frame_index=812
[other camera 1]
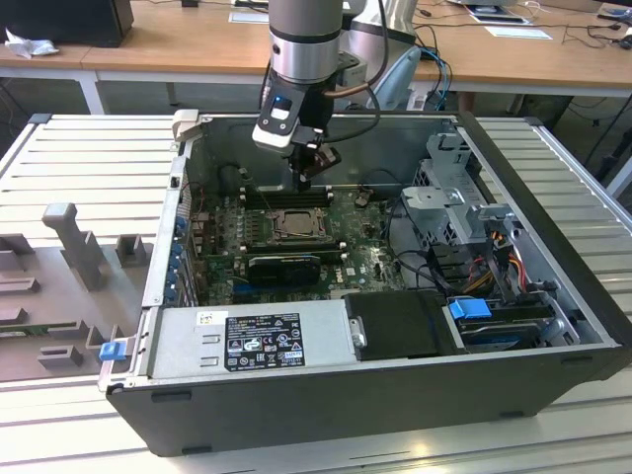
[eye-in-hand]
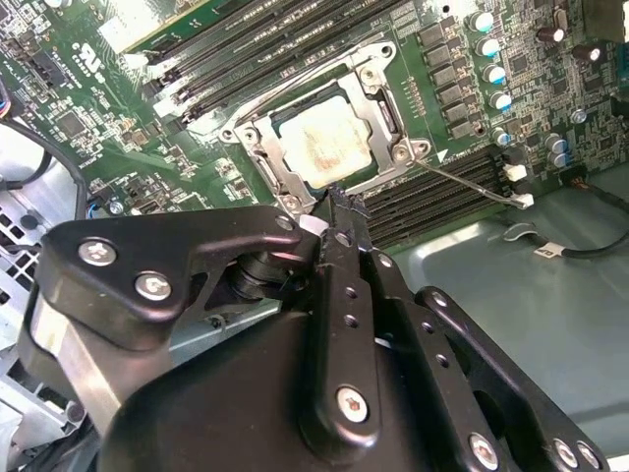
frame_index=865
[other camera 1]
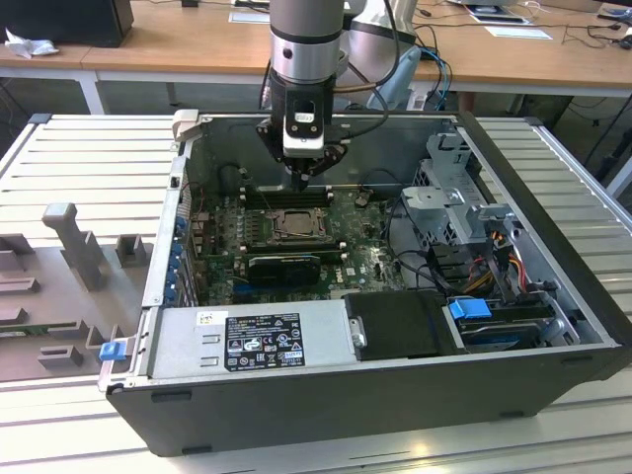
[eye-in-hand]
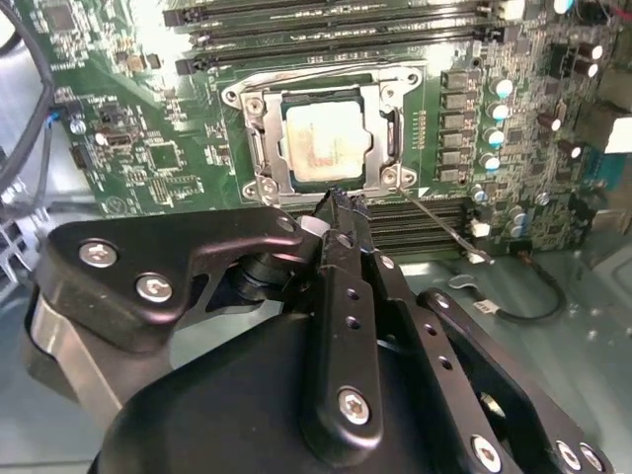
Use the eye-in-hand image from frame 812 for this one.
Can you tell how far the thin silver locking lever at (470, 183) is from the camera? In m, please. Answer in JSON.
{"result_m": 0.228}
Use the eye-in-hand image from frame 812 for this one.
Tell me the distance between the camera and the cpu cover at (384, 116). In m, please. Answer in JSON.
{"result_m": 0.203}
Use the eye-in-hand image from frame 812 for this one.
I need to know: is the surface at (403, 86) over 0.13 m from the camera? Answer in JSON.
{"result": true}
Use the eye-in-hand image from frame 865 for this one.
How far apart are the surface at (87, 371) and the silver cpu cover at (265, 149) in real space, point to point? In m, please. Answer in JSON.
{"result_m": 0.165}
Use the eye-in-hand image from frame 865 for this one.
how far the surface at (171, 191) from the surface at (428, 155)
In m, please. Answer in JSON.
{"result_m": 0.152}
